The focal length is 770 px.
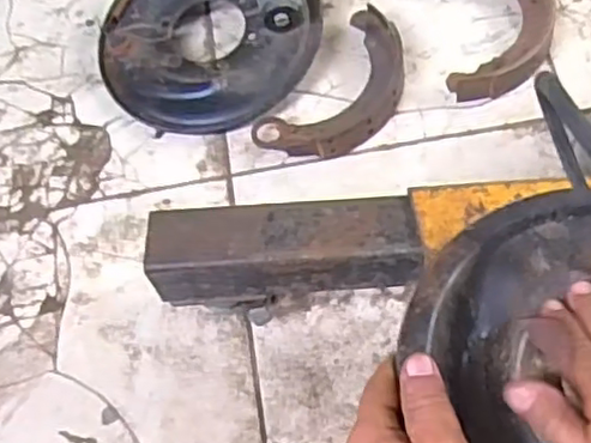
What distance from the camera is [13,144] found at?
0.954 meters

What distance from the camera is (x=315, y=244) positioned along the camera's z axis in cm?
64.4

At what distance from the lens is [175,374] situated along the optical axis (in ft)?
2.534

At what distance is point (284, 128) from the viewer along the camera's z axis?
2.931 feet

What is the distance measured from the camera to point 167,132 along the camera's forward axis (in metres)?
0.935

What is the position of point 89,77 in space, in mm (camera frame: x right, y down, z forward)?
(-241, -169, 986)

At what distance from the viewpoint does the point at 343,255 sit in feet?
2.079

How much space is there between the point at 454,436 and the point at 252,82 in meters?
0.623

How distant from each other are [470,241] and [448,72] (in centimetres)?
50.8

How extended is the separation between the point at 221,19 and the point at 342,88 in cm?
18.7

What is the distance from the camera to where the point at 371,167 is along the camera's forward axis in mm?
872

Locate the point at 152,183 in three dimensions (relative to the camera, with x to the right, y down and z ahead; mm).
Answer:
(-157, -40, 909)

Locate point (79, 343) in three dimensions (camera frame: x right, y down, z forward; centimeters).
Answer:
(-21.6, 12.7, 81.0)

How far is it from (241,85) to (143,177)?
0.504 ft

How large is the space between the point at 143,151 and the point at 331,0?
1.010 feet

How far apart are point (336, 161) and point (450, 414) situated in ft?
1.770

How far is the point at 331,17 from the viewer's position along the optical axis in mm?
986

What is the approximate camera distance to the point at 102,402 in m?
0.770
